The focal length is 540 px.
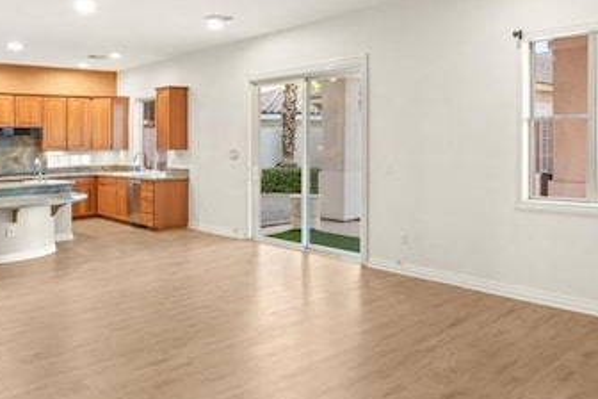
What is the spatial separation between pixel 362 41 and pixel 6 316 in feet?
14.0

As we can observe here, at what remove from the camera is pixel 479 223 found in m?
4.91

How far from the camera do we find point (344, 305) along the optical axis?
4715 millimetres

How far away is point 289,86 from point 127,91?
16.0 feet

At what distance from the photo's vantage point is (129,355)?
12.8 ft

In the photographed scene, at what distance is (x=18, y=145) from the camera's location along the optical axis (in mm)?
10303

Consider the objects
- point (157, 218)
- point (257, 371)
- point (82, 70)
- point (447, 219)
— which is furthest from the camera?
point (82, 70)

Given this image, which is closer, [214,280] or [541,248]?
[541,248]

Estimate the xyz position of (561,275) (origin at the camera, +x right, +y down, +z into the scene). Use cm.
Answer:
(224, 64, 436)

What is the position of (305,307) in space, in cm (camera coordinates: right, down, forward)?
(9, 91, 472)

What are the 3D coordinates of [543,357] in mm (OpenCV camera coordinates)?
(1626, 1036, 3449)

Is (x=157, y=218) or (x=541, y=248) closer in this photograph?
(x=541, y=248)

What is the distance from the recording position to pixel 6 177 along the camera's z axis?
33.4 feet

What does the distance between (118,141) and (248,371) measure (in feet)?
28.4

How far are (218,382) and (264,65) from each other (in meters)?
5.04

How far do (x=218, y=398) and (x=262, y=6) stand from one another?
420 cm

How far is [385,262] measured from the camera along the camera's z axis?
5891 mm

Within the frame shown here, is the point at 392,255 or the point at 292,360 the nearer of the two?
the point at 292,360

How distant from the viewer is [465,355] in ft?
11.6

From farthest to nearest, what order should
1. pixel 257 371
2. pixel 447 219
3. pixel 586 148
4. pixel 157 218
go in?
pixel 157 218
pixel 447 219
pixel 586 148
pixel 257 371

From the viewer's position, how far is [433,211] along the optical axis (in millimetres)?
5331

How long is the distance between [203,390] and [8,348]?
1662 mm

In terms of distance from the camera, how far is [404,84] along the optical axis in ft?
18.1
